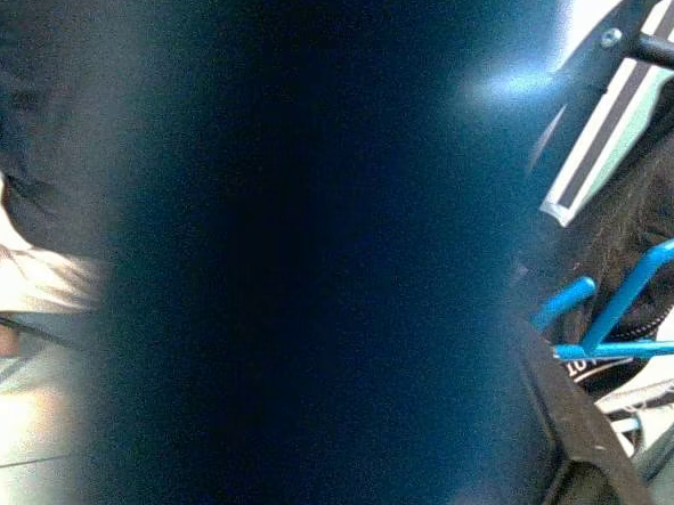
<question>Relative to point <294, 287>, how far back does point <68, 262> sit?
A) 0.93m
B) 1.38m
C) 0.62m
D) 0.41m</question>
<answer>D) 0.41m</answer>
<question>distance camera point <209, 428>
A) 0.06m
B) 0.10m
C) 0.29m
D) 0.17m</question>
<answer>B) 0.10m</answer>
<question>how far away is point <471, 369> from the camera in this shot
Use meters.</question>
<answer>0.06m.</answer>
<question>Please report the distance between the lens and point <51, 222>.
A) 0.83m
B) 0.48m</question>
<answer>B) 0.48m</answer>
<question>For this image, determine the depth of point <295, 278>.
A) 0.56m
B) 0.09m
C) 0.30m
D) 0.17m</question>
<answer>B) 0.09m</answer>
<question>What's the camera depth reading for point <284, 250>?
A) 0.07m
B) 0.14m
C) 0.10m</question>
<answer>C) 0.10m</answer>
